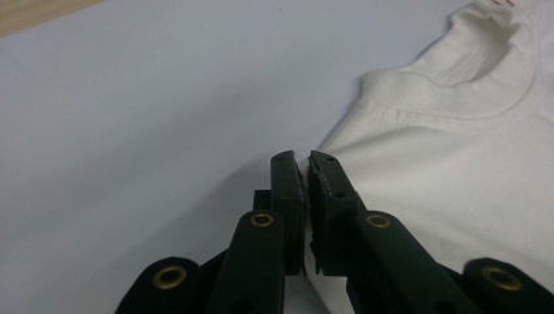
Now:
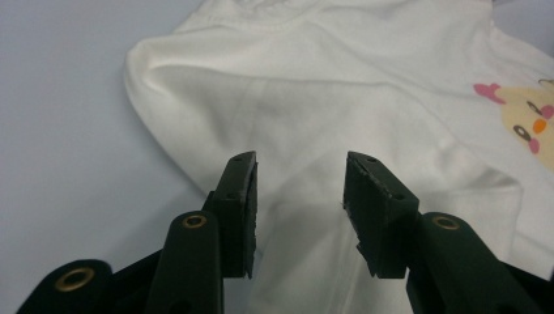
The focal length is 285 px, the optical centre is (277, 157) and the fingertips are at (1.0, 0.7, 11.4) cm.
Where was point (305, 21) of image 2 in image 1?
[530, 113]
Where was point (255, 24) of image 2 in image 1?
[467, 120]
